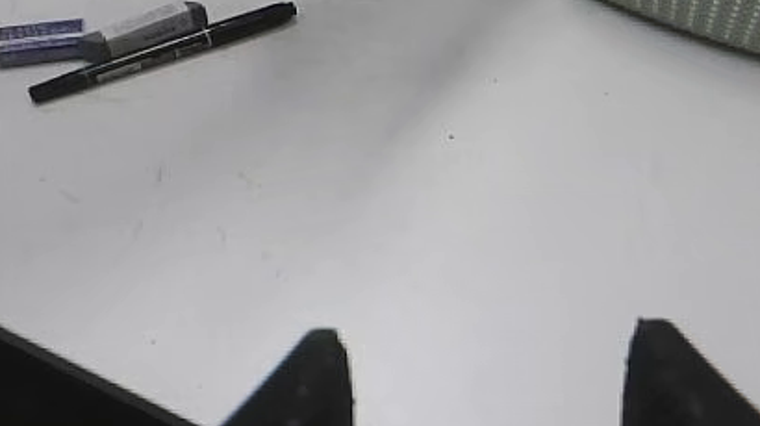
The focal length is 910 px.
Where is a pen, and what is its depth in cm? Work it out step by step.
Position in the image: (245, 26)
Edges: (32, 96), (295, 9)
Size in pixels = sqrt((295 - 32)**2 + (96 - 9)**2) = 277 px
True size ~ 13.6 cm
Depth = focal length * true size / size in pixels = 910 * 13.6 / 277 = 44.7 cm
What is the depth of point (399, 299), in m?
0.39
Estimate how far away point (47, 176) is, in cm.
42.0
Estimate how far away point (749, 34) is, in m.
0.48
